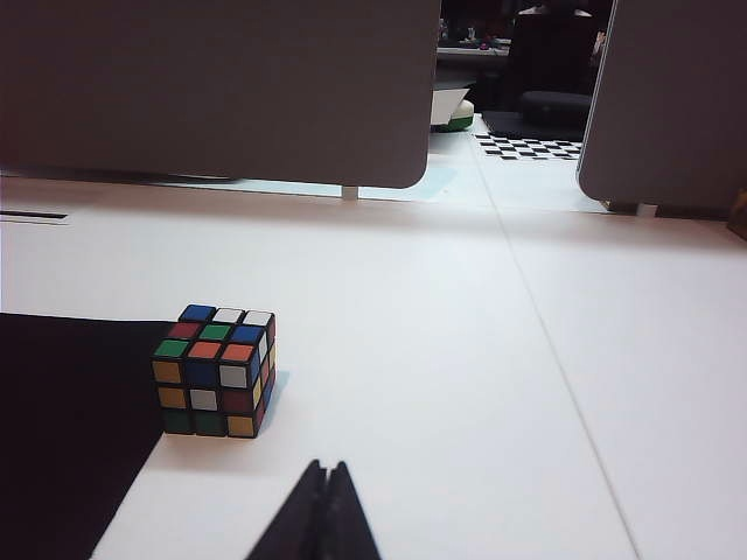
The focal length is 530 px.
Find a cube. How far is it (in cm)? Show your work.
Position in the image: (214, 361)
Edges: (208, 436), (216, 309)
Size in the image = sqrt((216 - 208)**2 + (436 - 309)**2) = 127 px
True size ~ 7.8 cm
Depth = focal length * true size / size in the image = 530 * 7.8 / 127 = 32.6 cm
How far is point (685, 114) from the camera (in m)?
0.652
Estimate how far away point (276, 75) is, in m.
0.643
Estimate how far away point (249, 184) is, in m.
0.770
